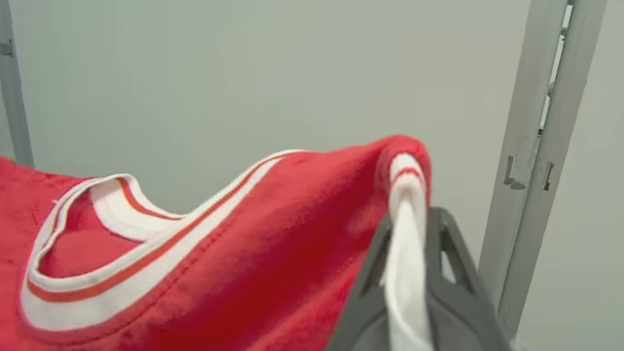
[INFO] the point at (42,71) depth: 96.1 cm
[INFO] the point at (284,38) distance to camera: 64.1 cm
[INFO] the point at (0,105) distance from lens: 102.4 cm
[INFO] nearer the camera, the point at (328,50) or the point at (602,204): the point at (602,204)
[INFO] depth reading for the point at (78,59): 89.4 cm
